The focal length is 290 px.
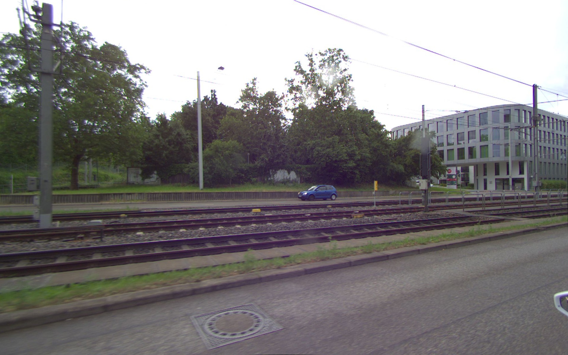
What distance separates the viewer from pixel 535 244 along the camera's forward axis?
7.08 meters

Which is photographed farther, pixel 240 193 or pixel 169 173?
pixel 169 173

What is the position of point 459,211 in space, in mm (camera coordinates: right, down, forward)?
(8728, 1564, 14684)

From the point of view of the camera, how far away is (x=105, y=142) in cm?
2657

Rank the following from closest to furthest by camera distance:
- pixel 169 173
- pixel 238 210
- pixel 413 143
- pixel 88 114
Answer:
pixel 238 210, pixel 88 114, pixel 169 173, pixel 413 143

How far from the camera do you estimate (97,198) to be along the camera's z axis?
21612 mm

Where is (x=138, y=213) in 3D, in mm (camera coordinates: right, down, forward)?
(-6777, 1469, 13310)

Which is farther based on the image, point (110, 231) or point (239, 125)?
point (239, 125)

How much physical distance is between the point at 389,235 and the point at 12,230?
11.3 metres

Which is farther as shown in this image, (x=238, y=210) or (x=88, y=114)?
(x=88, y=114)

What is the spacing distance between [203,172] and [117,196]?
8478mm

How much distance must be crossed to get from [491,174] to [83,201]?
79647 millimetres

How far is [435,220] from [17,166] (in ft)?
212

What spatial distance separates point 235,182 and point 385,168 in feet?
62.5

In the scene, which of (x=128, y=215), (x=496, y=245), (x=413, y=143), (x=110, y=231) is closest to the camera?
(x=496, y=245)

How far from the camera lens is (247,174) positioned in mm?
33587

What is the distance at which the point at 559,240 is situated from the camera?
7.47m

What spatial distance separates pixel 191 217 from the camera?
11723 millimetres

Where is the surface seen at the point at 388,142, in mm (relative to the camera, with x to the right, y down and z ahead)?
(12919, -4579, 36888)

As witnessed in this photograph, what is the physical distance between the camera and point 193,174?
108 feet

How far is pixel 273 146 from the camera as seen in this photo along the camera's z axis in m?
34.9

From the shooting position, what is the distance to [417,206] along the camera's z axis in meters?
16.4

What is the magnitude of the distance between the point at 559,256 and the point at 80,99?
30.9m
